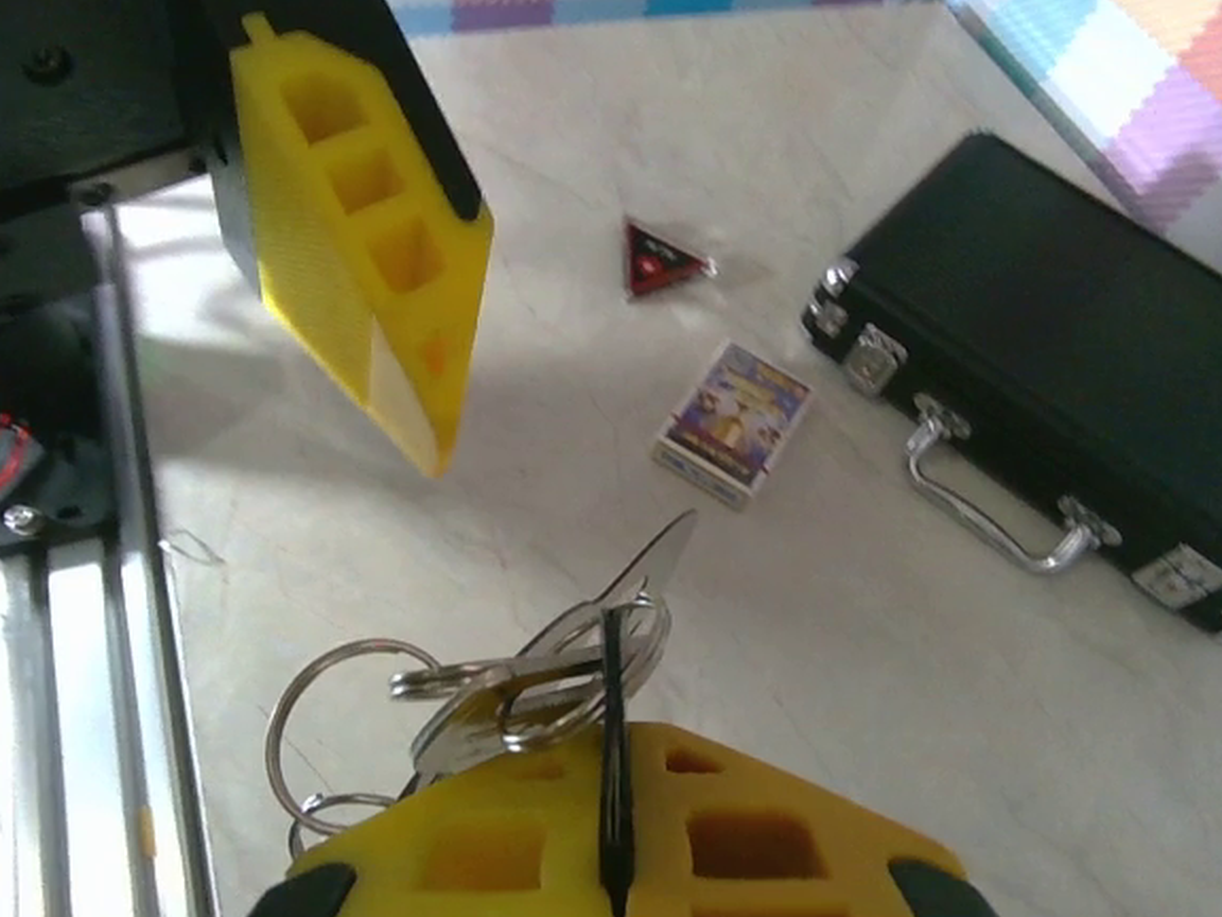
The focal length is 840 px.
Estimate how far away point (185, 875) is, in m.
0.325
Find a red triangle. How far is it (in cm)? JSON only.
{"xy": [658, 264], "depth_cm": 52.5}
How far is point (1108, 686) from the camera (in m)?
0.431
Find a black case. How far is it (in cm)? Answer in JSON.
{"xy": [1114, 376], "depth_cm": 45.9}
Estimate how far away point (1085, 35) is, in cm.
68.1
